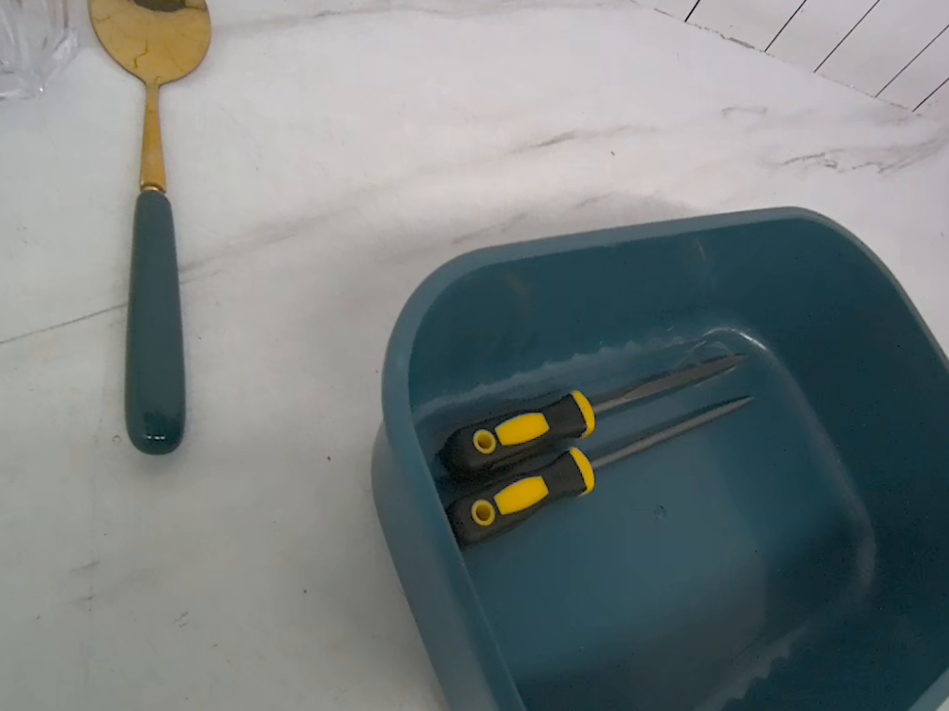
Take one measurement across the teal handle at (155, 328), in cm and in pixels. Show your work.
Actual size ≈ 8.5 cm
Edges: (155, 190), (155, 454)
Size in the image = 454 - 190 = 264 px
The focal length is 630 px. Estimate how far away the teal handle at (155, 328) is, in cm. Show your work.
Distance from the camera = focal length · actual size / size in the image = 630 · 8.5 / 264 = 20.3 cm
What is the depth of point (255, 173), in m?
0.236
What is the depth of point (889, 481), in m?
0.280
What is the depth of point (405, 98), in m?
0.285
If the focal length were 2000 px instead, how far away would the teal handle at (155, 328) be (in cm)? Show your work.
Distance from the camera = focal length · actual size / size in the image = 2000 · 8.5 / 264 = 64.4 cm
